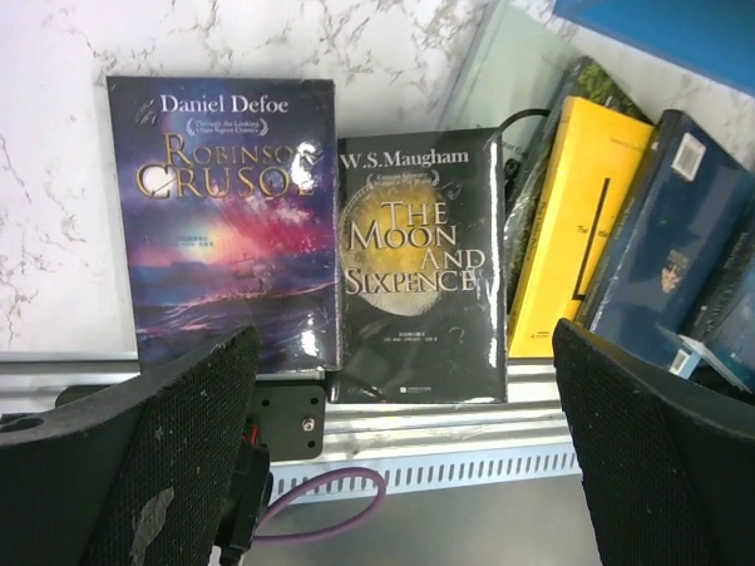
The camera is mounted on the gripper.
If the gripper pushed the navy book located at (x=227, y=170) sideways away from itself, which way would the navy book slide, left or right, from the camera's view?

left

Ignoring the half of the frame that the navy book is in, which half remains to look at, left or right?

right

